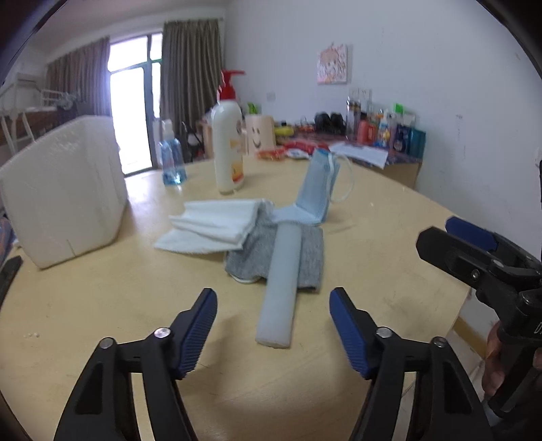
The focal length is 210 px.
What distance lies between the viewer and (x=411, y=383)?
0.292 feet

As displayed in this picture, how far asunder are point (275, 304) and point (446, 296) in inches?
6.65

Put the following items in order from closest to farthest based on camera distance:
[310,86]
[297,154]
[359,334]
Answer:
[359,334] → [297,154] → [310,86]

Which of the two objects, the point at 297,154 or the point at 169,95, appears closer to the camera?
the point at 297,154

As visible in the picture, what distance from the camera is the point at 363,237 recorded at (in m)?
0.227

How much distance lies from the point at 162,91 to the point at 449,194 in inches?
147.00

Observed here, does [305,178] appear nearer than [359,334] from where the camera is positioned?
No

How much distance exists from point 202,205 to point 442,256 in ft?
0.738

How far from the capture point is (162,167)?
345 millimetres

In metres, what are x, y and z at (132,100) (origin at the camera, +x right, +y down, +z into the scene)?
(-2.319, -2.240, 2.315)

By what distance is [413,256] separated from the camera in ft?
0.647

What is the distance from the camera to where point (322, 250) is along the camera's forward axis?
0.193 m

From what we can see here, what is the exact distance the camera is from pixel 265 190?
332 millimetres

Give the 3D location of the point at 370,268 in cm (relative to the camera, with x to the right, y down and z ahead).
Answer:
(9.4, 3.1, 18.4)

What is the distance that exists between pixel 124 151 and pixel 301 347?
3932 mm

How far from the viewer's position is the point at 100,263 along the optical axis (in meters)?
0.180

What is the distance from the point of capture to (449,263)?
0.071m

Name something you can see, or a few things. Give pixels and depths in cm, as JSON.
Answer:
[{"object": "grey cloth", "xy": [261, 254], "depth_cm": 16.9}, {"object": "pale foam bar", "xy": [281, 285], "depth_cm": 14.7}, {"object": "blue face mask", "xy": [315, 190], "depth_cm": 22.8}, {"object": "blue spray bottle", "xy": [171, 159], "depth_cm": 34.4}, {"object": "folded white towel", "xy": [213, 224], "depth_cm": 18.3}, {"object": "lotion pump bottle", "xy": [229, 142], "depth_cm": 28.1}]
